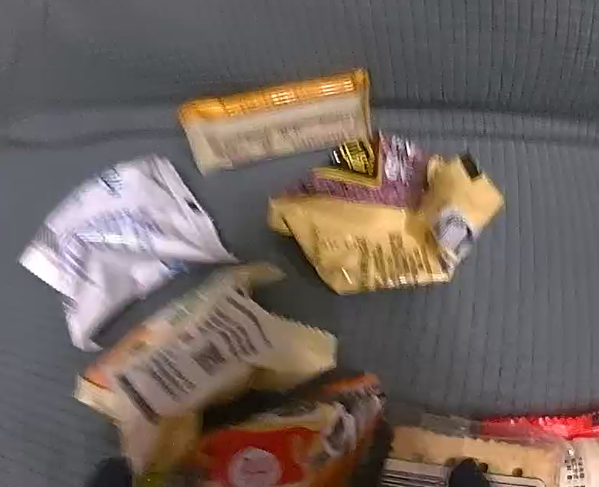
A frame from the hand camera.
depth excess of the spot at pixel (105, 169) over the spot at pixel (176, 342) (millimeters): 117
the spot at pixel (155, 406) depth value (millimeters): 142
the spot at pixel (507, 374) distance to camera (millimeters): 166
